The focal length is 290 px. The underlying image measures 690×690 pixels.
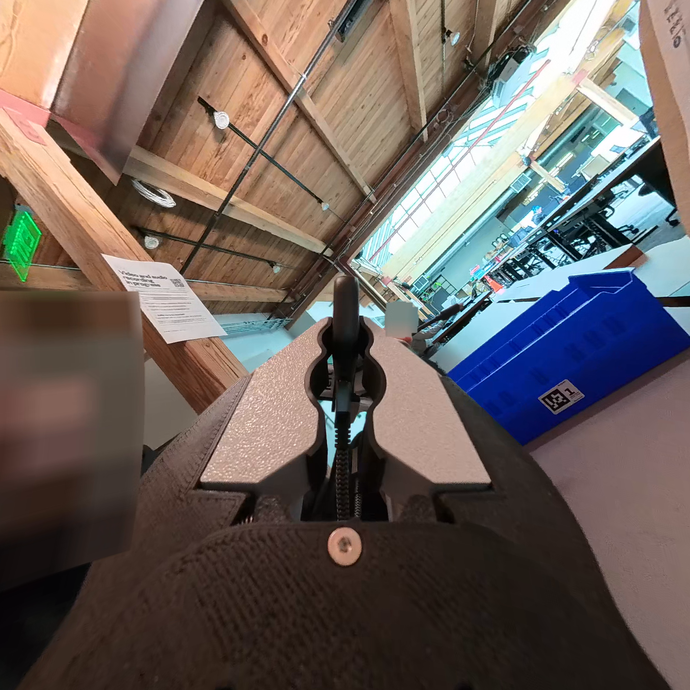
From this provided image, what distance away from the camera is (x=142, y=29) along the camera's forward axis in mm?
1153

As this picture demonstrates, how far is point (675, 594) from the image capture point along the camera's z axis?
16.6 centimetres

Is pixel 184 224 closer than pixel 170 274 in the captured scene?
No

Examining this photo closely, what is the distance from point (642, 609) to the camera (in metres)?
0.171

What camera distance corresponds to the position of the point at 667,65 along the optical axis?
225 mm

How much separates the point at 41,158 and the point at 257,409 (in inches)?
73.64

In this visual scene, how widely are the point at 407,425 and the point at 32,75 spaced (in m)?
2.195

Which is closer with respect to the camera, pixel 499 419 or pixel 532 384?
pixel 532 384

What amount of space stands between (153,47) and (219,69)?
149.2 cm

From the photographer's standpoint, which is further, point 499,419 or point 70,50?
point 70,50

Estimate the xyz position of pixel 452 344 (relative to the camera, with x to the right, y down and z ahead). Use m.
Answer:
(0.585, -0.005, 1.575)

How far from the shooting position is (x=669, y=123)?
237 mm

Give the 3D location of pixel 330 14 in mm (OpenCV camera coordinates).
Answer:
(-123, -2862, 2508)

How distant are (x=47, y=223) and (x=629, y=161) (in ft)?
13.005

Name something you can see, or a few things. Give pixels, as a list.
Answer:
- braided cable (343, 481)

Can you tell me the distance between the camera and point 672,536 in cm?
18.9

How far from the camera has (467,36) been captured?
4052 millimetres

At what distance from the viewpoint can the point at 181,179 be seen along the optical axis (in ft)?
7.970
